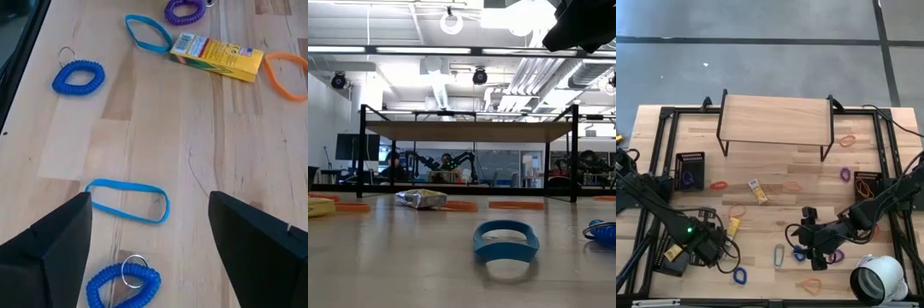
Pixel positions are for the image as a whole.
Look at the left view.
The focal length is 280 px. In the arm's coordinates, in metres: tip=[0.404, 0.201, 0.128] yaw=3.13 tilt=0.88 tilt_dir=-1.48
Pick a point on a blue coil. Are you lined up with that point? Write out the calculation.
Blue coil: at (124, 286)
Going straight down, the gripper lands at: (162, 258)
Error right in the picture ≈ -0.030 m
Error up in the picture ≈ -0.020 m
Picture right, in the arm's axes = (cos(yaw), sin(yaw)) = (cos(3.13), sin(3.13)) = (-1.000, 0.012)
Picture up, in the arm's axes = (-sin(yaw), cos(yaw)) = (-0.012, -1.000)
Move = error right * picture right + error up * picture up = -0.030 * (-1.000, 0.012) + (-0.020) * (-0.012, -1.000) = (0.030, 0.020) m
Goal = tip + move = (0.404, 0.201) + (0.030, 0.020) = (0.434, 0.221) m
Distance to move = sqrt(0.030^2 + 0.020^2) = 0.036 m
Lined up (within 0.02 m)? 0.036 >= 0.02, so no
